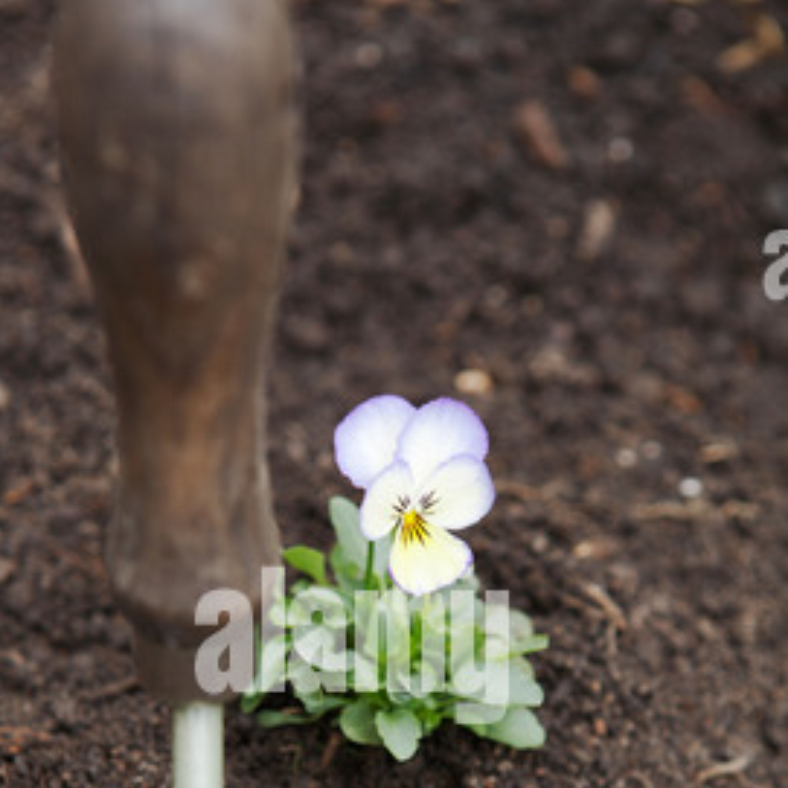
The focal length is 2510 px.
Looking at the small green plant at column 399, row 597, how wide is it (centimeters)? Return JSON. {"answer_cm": 8.1}
